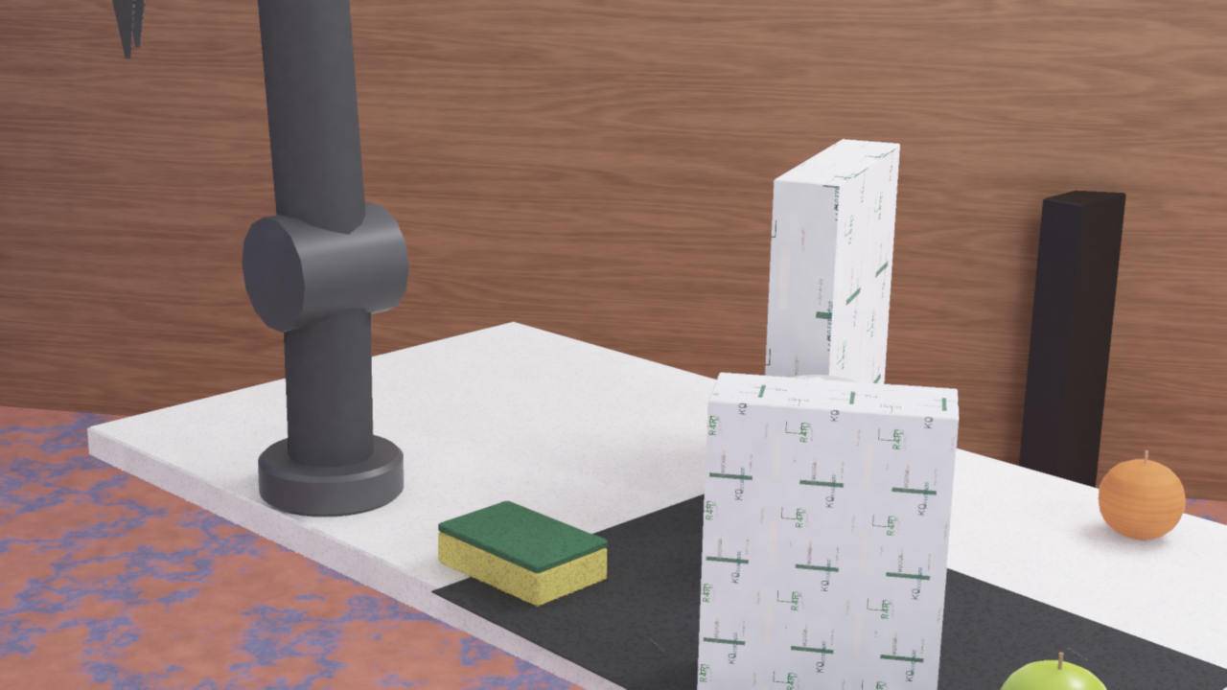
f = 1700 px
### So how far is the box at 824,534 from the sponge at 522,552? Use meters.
~0.28 m

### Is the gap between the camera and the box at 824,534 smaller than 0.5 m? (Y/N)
N

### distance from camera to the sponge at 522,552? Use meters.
~1.23 m

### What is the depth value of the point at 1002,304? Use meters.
~3.81 m

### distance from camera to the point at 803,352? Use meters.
~1.34 m

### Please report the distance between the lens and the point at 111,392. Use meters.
~4.27 m

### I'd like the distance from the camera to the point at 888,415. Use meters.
~1.01 m

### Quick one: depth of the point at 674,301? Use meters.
~3.95 m

